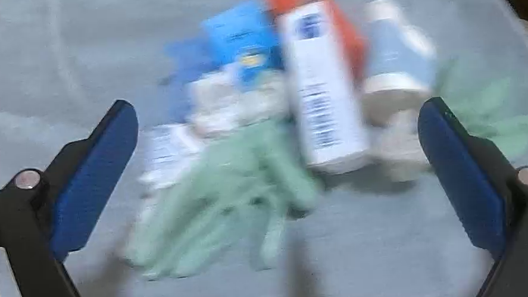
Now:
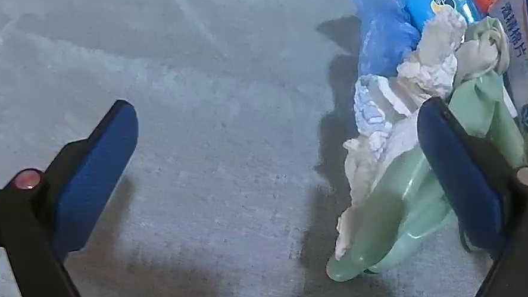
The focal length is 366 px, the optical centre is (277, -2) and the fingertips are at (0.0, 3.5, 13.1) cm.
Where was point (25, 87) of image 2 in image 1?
out of view
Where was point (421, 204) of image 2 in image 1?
[196, 225]
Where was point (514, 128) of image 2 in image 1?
[287, 167]
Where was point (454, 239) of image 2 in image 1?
[247, 254]
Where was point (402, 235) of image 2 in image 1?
[192, 248]
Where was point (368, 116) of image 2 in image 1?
[158, 157]
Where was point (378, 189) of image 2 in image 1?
[149, 210]
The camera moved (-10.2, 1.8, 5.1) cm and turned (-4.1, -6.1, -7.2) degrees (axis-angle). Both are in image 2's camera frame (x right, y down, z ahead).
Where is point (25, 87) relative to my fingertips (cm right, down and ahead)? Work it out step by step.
Match in image 1: out of view, so can't triangulate
Depth by eye ≈ 19.4 cm
Right of the camera ≈ -16.6 cm
Down from the camera ≈ 5.8 cm
Offset = (right, down, depth) − fingertips = (-16.6, 5.8, 19.4) − (0.0, 3.5, 13.1) = (-16.6, 2.3, 6.3) cm
Would closing now pinch that exact spot? no
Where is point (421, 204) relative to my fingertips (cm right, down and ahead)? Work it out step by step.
Match in image 1: (196, 225)
Lens distortion: too large to triangulate
Depth by eye ≈ 13.1 cm
Right of the camera ≈ 6.3 cm
Down from the camera ≈ 8.9 cm
Offset = (right, down, depth) − fingertips = (6.3, 8.9, 13.1) − (0.0, 3.5, 13.1) = (6.3, 5.4, 0.0) cm
Would closing now pinch that exact spot? no
